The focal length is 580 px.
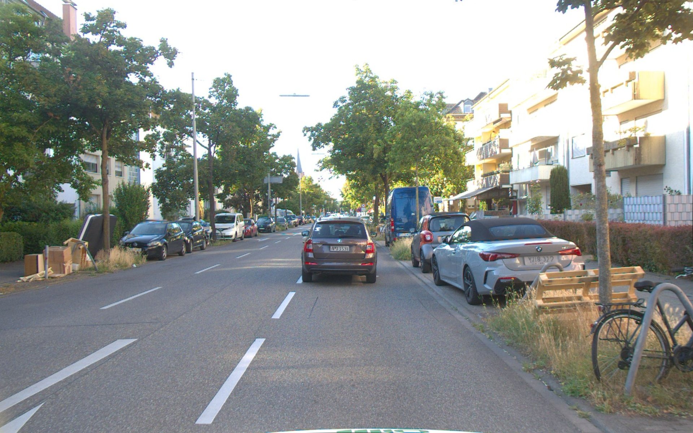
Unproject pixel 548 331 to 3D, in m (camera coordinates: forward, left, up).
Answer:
(6.65, -2.24, -1.29)

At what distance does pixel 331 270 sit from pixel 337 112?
29875mm

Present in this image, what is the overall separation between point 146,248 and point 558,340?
62.0ft

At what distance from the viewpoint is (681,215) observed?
14554mm

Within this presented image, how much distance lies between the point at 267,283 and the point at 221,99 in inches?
862

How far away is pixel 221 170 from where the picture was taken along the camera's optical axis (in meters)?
39.8

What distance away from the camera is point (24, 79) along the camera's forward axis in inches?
655

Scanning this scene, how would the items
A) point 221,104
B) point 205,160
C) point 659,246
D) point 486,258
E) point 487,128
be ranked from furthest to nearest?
point 487,128 → point 205,160 → point 221,104 → point 659,246 → point 486,258

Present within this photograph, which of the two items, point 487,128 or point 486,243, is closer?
point 486,243

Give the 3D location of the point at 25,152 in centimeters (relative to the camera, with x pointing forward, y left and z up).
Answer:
(1781, 1000, 175)

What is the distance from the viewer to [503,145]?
156 feet

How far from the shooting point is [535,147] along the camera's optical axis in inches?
1694

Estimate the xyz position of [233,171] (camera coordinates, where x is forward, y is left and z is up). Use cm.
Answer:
(3377, 689, 226)

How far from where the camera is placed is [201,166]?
125 feet

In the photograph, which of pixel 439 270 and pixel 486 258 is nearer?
pixel 486 258

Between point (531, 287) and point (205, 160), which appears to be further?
point (205, 160)

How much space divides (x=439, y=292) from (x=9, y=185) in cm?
1662

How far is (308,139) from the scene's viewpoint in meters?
38.8

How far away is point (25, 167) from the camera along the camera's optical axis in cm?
2139

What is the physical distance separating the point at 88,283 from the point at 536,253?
38.6 ft

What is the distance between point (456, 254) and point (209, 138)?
26505 mm

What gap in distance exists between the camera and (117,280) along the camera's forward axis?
51.2 ft

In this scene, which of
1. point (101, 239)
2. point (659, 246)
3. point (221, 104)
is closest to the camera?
point (659, 246)
